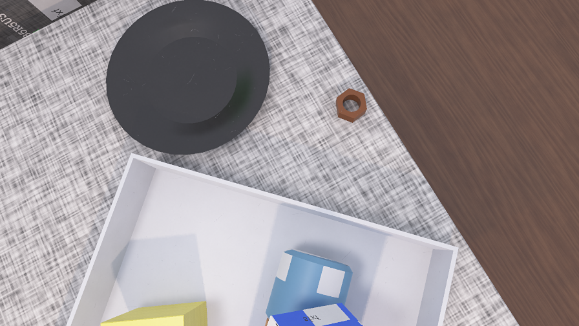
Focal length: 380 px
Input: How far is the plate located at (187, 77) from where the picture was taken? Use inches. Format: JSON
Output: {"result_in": 22.2}
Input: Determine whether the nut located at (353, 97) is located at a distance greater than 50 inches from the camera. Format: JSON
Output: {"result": false}
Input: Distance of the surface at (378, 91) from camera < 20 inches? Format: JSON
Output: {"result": false}
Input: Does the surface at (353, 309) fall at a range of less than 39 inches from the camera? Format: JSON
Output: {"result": true}
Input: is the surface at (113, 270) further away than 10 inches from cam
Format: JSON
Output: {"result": true}
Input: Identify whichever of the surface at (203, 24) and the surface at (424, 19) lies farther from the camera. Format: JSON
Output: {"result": "surface at (424, 19)"}
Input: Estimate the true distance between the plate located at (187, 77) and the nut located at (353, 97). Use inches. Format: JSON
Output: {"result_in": 9.6}
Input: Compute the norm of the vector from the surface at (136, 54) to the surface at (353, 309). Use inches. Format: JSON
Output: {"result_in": 18.5}
